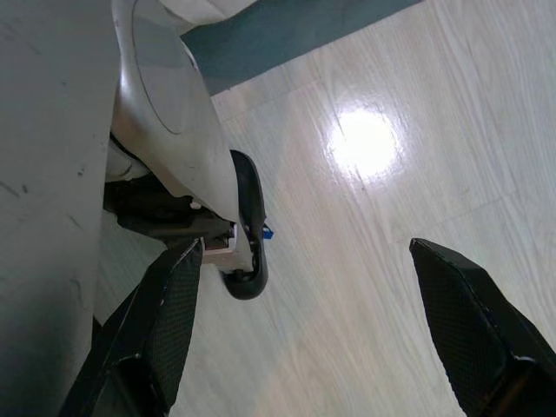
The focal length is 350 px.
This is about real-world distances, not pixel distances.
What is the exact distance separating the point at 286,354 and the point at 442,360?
45.7 centimetres

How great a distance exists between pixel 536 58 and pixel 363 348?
0.470 meters

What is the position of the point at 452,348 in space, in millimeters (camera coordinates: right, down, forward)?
(43, 36, 87)

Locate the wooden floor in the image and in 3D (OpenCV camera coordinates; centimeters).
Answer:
[391, 156], at (15.8, -6.8, 48.8)

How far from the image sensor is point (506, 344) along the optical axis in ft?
0.220

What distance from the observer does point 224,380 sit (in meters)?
0.518

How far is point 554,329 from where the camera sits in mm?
509

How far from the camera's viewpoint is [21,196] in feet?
0.236

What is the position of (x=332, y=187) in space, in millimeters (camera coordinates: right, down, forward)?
(76, -26, 493)

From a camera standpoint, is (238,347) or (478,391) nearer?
(478,391)

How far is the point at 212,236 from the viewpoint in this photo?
280 millimetres

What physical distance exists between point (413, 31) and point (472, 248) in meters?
0.313

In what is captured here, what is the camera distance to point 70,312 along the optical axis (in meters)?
0.083

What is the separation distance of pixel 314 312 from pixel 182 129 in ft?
1.349

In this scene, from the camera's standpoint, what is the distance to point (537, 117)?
1.561ft

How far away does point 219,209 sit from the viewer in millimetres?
243

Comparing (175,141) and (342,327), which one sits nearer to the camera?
(175,141)
